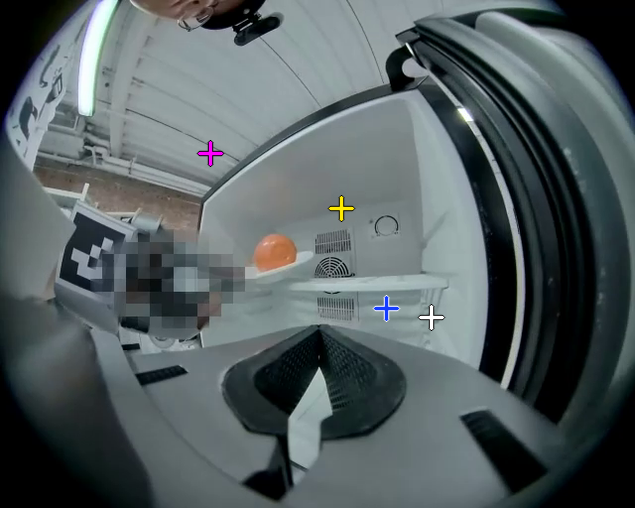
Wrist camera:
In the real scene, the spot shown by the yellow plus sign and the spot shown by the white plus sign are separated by 0.245 m, point to point.
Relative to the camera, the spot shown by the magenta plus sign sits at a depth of 1.747 m.
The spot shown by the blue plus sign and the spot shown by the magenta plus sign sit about 2.843 m from each other.
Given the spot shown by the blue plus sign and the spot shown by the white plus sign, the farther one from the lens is the spot shown by the blue plus sign.
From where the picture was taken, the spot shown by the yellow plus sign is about 0.303 m away.
